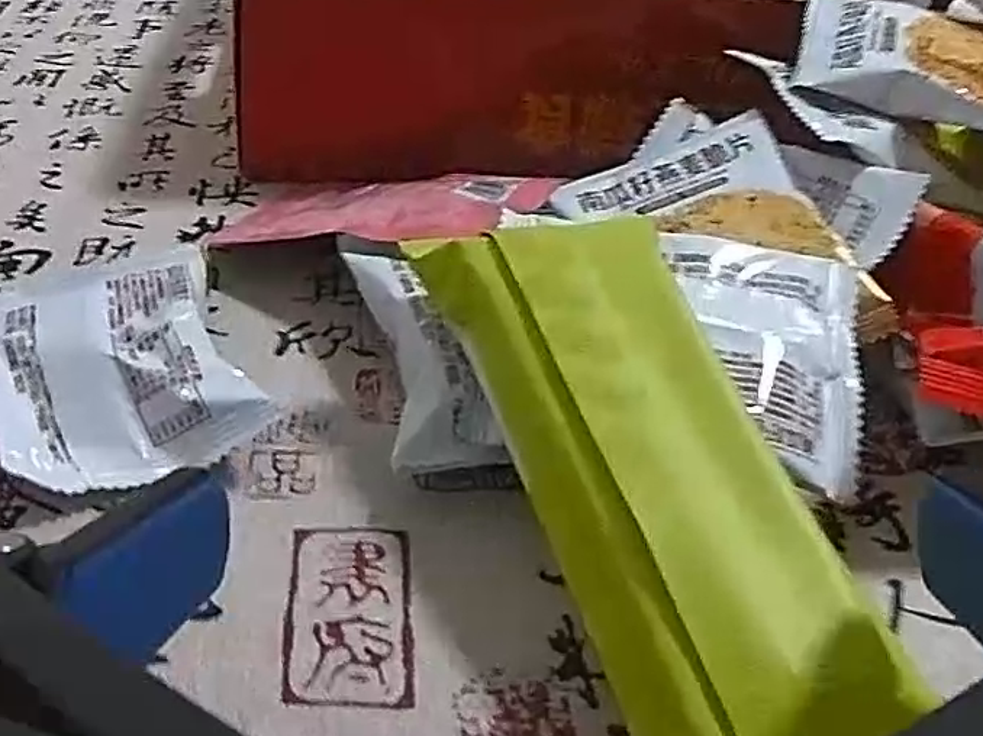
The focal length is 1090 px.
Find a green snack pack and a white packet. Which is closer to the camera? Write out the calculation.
Green snack pack: pixel (741, 648), depth: about 14.8 cm
White packet: pixel (105, 380), depth: about 21.3 cm
Comparison: 14.8 < 21.3
Answer: green snack pack
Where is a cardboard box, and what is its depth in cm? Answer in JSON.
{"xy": [426, 26], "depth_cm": 31.7}
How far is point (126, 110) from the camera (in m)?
0.370
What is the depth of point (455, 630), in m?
0.182
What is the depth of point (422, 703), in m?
0.166
